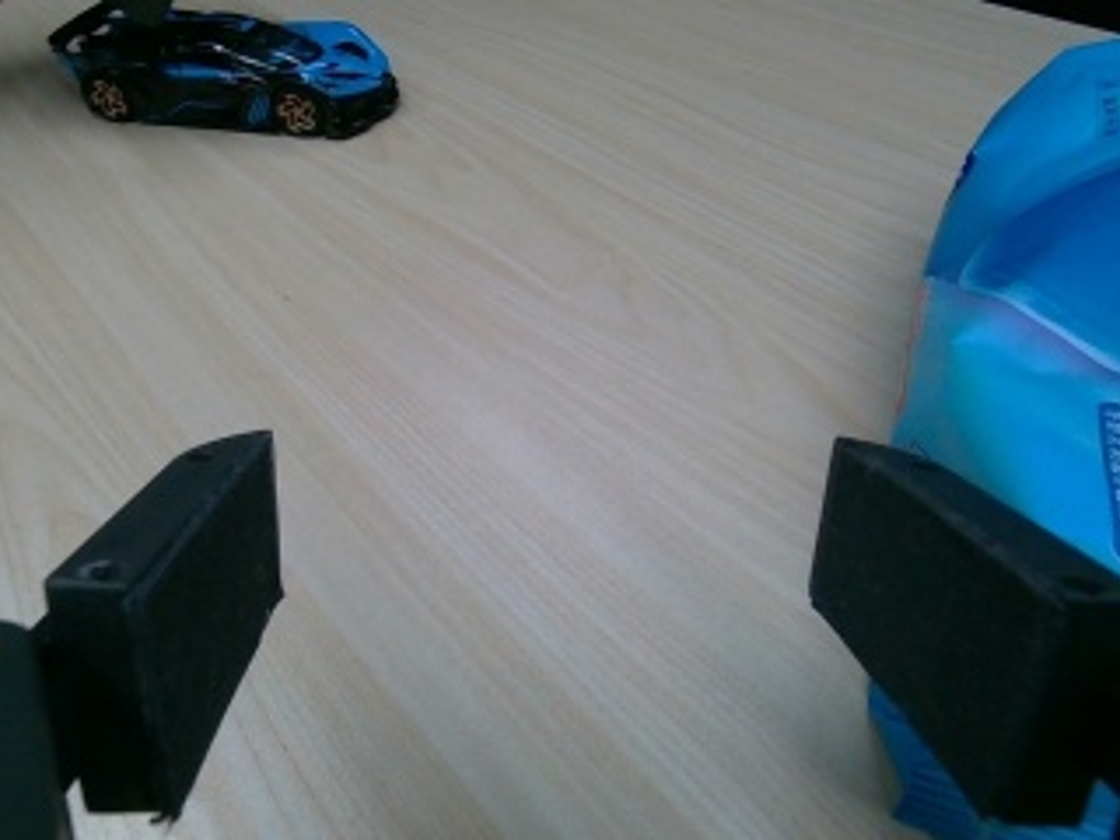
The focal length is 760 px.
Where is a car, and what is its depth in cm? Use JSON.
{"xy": [229, 68], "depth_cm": 32.4}
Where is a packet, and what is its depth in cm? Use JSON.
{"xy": [1079, 351], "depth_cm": 14.3}
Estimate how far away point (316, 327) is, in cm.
24.1
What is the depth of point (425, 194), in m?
0.295
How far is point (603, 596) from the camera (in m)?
0.172
